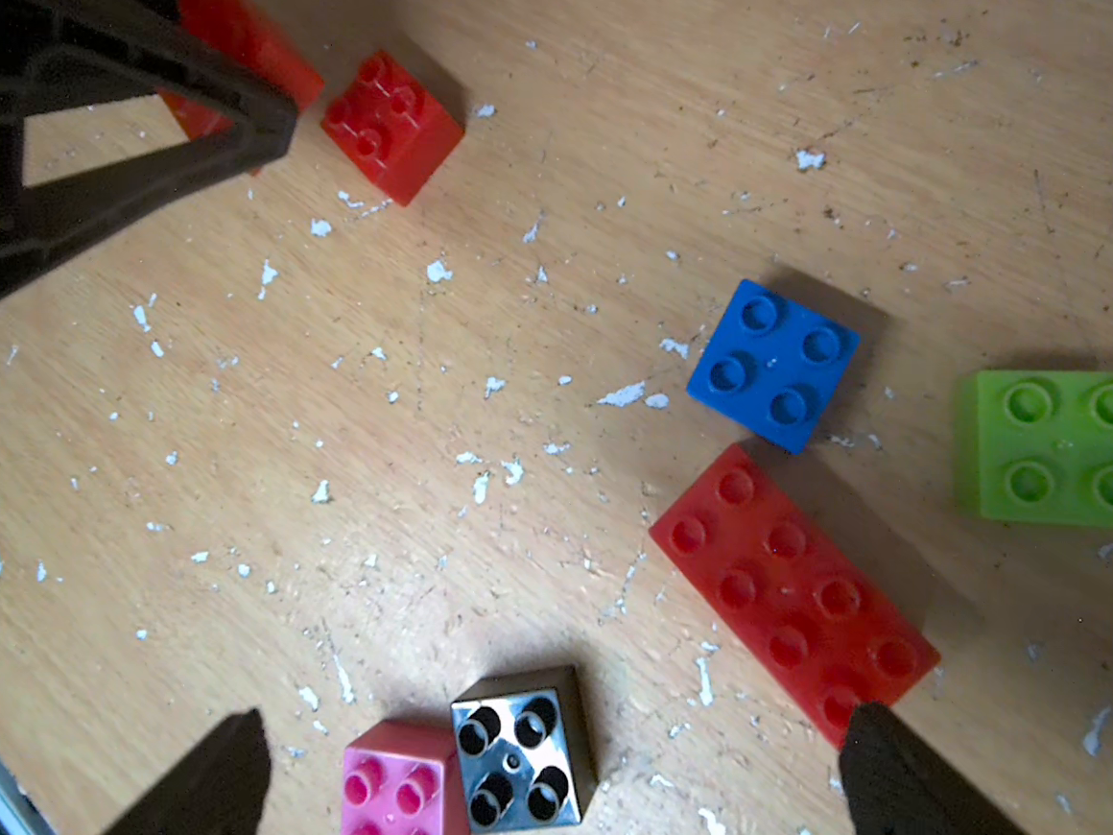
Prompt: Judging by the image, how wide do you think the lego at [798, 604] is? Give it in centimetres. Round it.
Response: 3

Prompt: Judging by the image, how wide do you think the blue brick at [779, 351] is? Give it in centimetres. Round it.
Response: 3

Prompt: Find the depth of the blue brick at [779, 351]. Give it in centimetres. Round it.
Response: 16

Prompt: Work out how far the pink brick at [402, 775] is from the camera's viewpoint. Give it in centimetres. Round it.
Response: 18

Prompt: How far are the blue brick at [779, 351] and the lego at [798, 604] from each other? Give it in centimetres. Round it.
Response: 6

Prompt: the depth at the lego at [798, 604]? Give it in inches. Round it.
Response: 6

